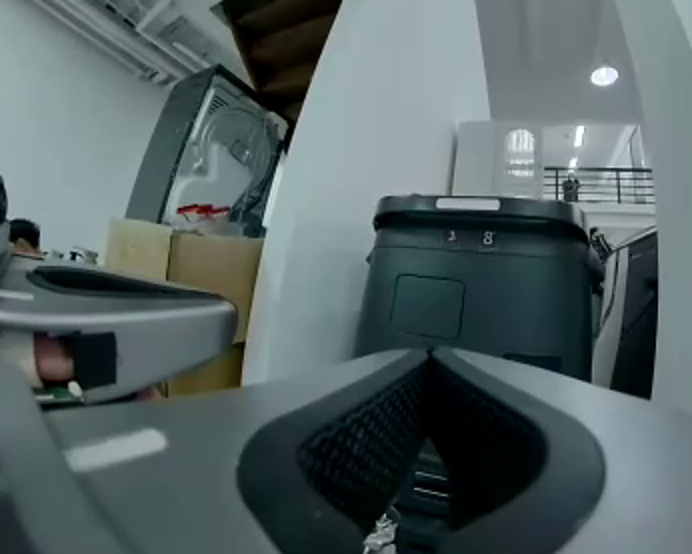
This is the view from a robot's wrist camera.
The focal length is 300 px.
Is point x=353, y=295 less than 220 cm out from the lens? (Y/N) Y
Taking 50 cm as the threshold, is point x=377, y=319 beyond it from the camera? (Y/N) Y
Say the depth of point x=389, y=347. 67.7 cm
